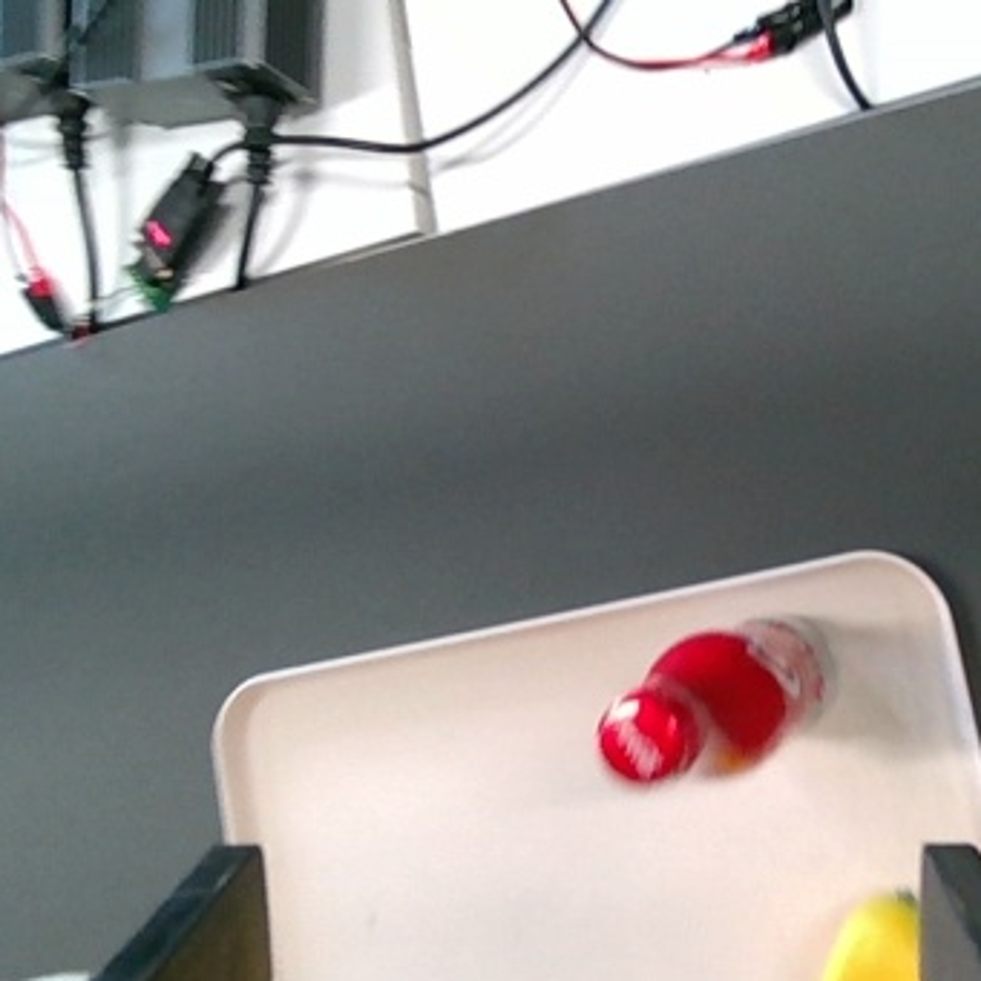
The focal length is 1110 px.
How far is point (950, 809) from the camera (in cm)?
45.6
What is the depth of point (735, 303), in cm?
50.1
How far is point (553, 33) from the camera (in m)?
0.542
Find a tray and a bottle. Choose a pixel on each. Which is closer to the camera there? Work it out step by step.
Tray: pixel (545, 965), depth ≈ 50.3 cm
Bottle: pixel (732, 686), depth ≈ 39.2 cm
Compare the depths: 39.2 < 50.3
Closer: bottle
